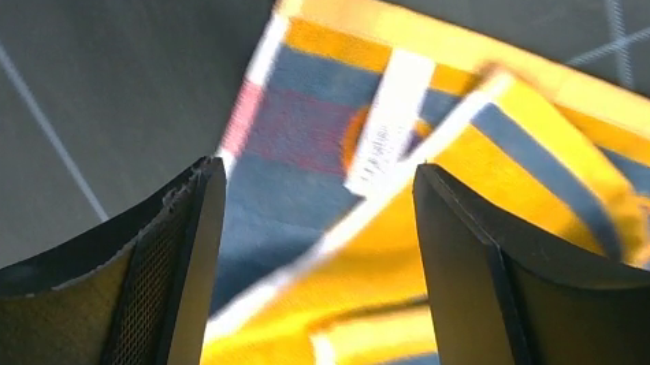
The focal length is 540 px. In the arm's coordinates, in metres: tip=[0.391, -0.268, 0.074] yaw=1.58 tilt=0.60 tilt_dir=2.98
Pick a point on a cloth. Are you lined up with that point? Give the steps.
Cloth: pixel (319, 338)
Going straight down, the gripper lands at: (303, 110)
Offset right in the picture ≈ 0.005 m
Offset up in the picture ≈ -0.096 m
Picture right, in the arm's axes = (cos(yaw), sin(yaw)) = (cos(1.58), sin(1.58)) = (-0.009, 1.000)
Picture up, in the arm's axes = (-sin(yaw), cos(yaw)) = (-1.000, -0.009)
Move = offset right × picture right + offset up × picture up = 0.005 × (-0.009, 1.000) + (-0.096) × (-1.000, -0.009) = (0.096, 0.006) m
Target = tip + move = (0.391, -0.268) + (0.096, 0.006) = (0.487, -0.262) m
Distance to move = √(0.096² + 0.006²) = 0.096 m
Lined up (within 0.02 m)? 0.096 ≥ 0.02, so no
